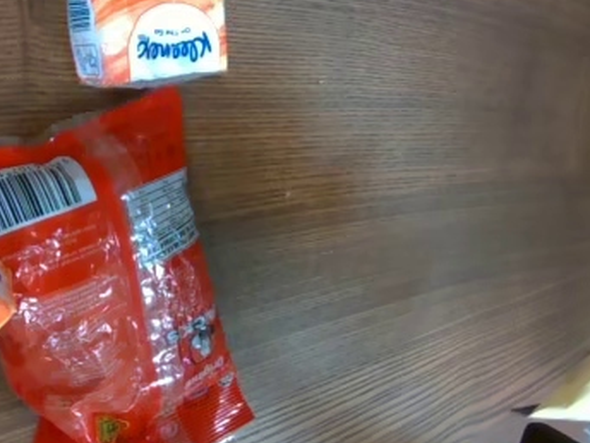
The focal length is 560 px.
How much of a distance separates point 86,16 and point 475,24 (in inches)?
10.89

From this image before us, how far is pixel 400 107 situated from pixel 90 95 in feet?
0.650

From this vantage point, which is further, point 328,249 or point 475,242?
point 475,242

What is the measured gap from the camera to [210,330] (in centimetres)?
24.3

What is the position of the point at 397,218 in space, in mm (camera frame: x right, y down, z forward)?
(66, -1, 375)

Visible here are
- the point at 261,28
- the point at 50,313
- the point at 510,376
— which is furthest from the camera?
the point at 510,376

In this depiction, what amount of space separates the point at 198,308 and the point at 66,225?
7.2cm

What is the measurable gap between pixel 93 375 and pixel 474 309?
0.366m

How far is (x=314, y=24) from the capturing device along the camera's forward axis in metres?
0.285

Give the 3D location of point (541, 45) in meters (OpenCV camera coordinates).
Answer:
(0.184, -0.132, 0.449)

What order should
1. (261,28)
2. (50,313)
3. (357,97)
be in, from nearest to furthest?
(50,313) → (261,28) → (357,97)

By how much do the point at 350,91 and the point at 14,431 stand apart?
0.780 feet

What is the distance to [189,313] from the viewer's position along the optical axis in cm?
22.8

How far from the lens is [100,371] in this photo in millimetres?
200

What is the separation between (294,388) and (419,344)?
0.133 metres

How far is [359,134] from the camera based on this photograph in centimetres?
32.9

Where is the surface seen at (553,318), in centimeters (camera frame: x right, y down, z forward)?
(27.3, 10.5, 61.7)

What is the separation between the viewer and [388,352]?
16.08 inches

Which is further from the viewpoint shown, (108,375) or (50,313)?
(108,375)

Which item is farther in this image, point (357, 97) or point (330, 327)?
point (330, 327)

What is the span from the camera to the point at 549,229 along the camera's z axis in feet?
1.796

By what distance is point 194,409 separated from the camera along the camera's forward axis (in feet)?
0.808

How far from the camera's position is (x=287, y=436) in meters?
0.352
